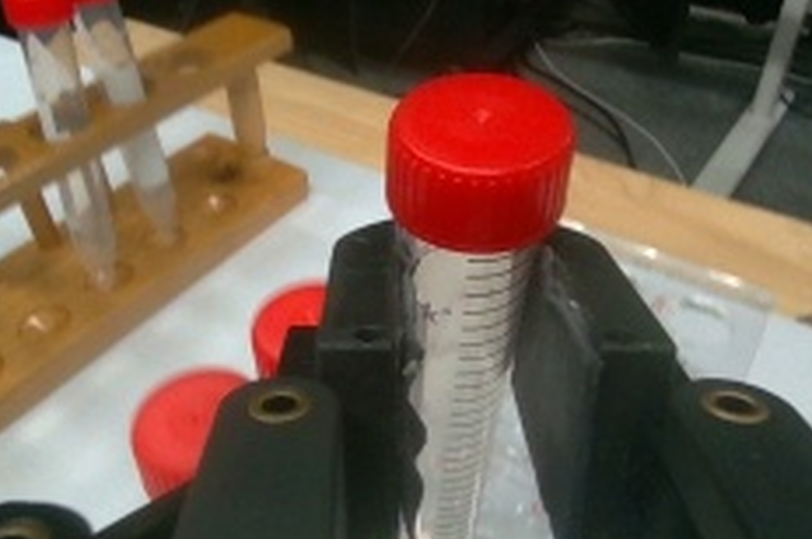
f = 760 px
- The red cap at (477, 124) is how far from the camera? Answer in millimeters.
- 72 mm
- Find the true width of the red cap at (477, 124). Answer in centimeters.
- 1.6 cm
